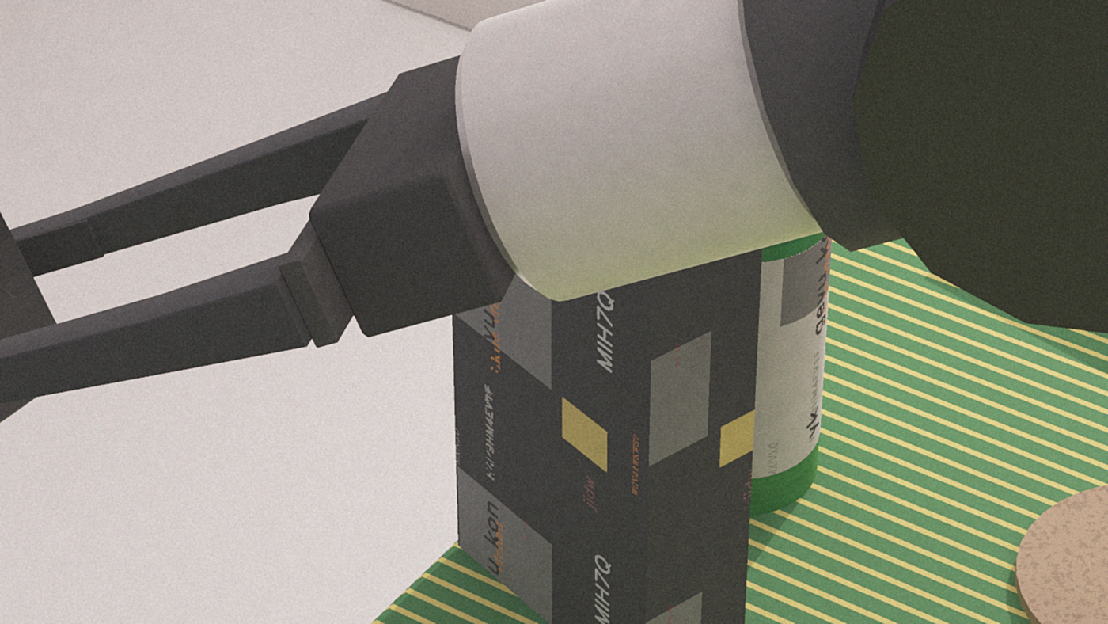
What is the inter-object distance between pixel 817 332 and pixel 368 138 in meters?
0.257

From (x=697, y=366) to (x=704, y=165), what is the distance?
7.04 inches

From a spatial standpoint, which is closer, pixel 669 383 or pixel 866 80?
pixel 866 80

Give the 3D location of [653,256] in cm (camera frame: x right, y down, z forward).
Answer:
(2.1, -1.2, 68.4)

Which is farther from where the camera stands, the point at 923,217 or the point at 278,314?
the point at 278,314

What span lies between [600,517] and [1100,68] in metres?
0.300

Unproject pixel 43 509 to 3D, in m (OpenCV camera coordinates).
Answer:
(-0.318, 0.123, 1.981)

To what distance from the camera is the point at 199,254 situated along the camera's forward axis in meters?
2.195

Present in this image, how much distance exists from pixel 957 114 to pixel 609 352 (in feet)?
0.757

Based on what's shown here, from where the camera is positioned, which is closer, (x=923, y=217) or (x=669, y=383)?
(x=923, y=217)

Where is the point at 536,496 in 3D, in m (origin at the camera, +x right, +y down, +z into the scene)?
(-0.005, 0.052, 0.900)

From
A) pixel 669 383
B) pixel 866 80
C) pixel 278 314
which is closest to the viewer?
pixel 866 80

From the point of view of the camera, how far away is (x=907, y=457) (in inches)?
38.76

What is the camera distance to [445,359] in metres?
2.101

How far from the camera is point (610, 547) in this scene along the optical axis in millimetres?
877

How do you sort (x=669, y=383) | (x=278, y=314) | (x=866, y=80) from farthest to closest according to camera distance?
(x=669, y=383) → (x=278, y=314) → (x=866, y=80)

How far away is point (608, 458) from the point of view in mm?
859

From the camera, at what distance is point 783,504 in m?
0.965

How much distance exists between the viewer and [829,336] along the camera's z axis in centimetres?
103.3

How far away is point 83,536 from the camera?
77.18 inches

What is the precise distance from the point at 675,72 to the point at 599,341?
0.187 m

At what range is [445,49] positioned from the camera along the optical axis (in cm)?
240.4

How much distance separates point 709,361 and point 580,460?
5.5 centimetres
